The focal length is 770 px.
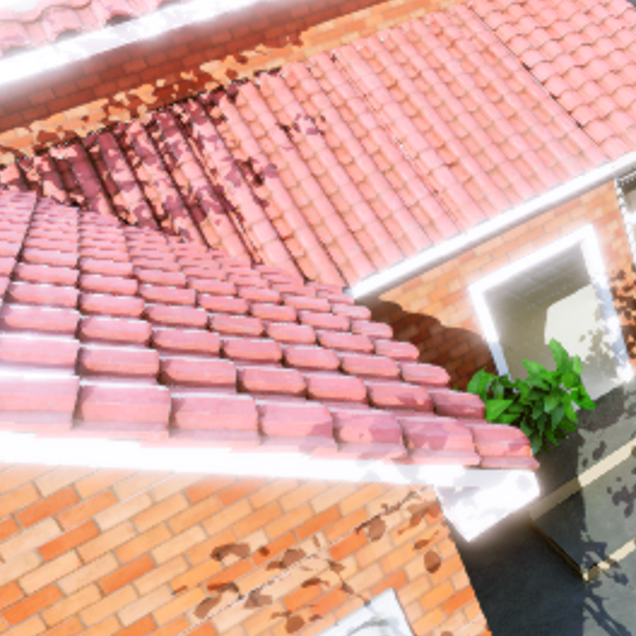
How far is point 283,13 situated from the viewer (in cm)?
924

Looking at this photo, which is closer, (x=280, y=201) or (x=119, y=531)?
(x=119, y=531)

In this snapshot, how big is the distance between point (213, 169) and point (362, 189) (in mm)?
1665

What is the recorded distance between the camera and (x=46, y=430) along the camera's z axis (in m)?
3.48

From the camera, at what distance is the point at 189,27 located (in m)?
9.06

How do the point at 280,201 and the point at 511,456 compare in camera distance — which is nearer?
the point at 511,456

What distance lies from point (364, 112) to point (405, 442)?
572 cm

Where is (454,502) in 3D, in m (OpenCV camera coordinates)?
(0.75, 0.97, 4.19)

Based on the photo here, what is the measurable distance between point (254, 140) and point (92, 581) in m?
5.80

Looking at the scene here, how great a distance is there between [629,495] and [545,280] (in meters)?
5.62

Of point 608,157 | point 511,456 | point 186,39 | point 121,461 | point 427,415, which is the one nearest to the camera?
point 121,461

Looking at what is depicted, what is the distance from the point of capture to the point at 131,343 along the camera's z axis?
15.4 ft

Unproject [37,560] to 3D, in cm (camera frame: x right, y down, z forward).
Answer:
(-119, 105, 396)

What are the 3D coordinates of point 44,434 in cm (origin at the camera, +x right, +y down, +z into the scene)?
(-105, 44, 349)

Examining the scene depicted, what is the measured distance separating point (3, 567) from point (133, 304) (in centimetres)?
182

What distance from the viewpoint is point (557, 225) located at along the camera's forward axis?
8.66 metres

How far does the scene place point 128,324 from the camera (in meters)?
4.82

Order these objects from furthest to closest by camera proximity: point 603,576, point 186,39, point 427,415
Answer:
point 186,39 → point 603,576 → point 427,415

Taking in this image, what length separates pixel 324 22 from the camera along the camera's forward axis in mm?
9387

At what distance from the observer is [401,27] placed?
9.59 meters

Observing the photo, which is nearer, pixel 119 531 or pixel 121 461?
pixel 121 461

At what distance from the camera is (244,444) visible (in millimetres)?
3729

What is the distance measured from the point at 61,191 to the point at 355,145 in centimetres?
310
